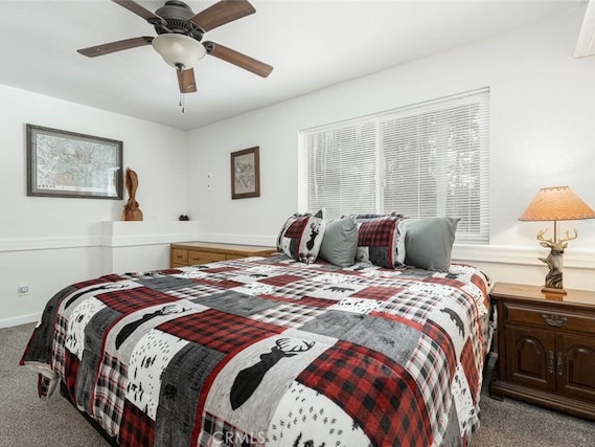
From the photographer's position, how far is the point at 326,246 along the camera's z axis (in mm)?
2469

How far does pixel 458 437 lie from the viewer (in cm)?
99

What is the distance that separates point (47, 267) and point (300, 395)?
4060mm

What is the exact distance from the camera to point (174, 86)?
3300 millimetres

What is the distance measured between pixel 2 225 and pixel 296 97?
11.2 ft

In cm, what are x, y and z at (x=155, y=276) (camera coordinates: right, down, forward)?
(-86, 32, 189)

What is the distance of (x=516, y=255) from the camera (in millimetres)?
2240

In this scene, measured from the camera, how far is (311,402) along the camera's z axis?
2.21 feet

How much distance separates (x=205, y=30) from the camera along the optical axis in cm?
191

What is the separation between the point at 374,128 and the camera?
3.06 meters

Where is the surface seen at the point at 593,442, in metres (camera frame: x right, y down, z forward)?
(1.44, 1.06, 1.49)

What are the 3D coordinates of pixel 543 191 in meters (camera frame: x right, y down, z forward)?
(1.52, -0.20, 1.91)

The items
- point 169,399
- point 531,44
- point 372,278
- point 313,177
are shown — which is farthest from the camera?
point 313,177

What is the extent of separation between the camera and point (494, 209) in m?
2.36

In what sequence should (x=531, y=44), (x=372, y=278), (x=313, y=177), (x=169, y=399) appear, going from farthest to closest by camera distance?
(x=313, y=177) > (x=531, y=44) > (x=372, y=278) > (x=169, y=399)

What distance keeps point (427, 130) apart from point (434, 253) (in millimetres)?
1231

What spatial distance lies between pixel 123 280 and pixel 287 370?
1415 millimetres

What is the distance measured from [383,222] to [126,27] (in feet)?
7.85

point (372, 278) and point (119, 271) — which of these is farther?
point (119, 271)

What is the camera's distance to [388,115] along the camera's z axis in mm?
2963

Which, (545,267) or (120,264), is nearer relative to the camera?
(545,267)

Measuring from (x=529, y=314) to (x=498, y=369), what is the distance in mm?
398

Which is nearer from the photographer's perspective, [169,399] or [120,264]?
[169,399]
